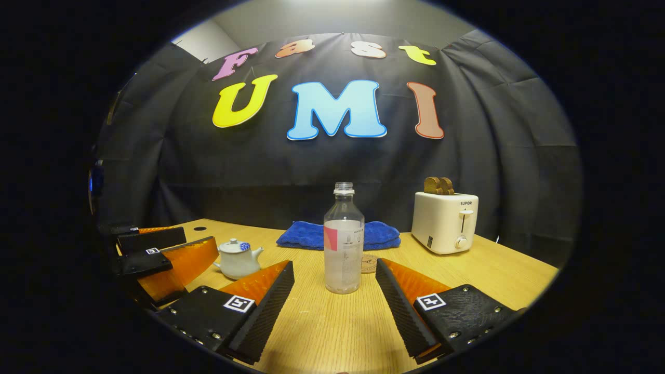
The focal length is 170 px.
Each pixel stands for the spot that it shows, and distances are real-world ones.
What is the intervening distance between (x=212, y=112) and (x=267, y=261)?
0.78 m

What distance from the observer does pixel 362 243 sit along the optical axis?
22.2 cm

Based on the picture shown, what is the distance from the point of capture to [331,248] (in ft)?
0.69

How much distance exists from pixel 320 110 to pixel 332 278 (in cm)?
58.5

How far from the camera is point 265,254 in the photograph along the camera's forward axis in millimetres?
364

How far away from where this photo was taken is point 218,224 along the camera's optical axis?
22.05 inches

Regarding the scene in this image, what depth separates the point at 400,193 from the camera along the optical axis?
0.54m

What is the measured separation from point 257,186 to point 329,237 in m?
0.46

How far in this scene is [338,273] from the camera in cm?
21.4

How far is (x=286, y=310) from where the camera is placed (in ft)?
0.56

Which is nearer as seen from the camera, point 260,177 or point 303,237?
point 303,237

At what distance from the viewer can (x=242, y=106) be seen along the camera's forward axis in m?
0.55

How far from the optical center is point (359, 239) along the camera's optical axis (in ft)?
0.70

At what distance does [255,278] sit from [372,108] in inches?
25.17

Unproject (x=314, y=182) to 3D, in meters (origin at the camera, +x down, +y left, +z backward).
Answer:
(-0.035, 0.063, -0.557)

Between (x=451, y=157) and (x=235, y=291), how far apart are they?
74.4cm

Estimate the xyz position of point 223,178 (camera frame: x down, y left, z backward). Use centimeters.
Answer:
(-6.0, 45.5, -57.7)

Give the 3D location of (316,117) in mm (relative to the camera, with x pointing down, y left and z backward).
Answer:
(-303, 59, -545)

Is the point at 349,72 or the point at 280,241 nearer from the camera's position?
the point at 280,241

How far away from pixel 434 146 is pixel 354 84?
0.42 metres

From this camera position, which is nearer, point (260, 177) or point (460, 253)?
point (460, 253)
